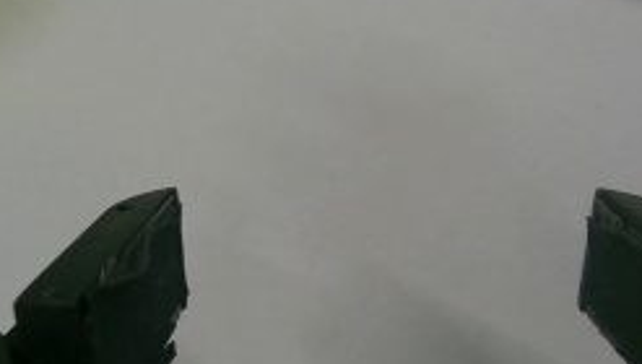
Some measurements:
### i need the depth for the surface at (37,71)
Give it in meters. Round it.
I'd estimate 0.19 m.

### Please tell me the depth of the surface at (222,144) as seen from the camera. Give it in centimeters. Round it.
17 cm, roughly.

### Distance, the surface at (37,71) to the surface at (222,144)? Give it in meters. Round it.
They're about 0.07 m apart.

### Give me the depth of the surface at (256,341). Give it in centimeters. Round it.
Around 13 cm.

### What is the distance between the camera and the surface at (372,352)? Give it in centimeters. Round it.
13 cm from the camera.

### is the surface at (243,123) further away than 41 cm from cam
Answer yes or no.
no

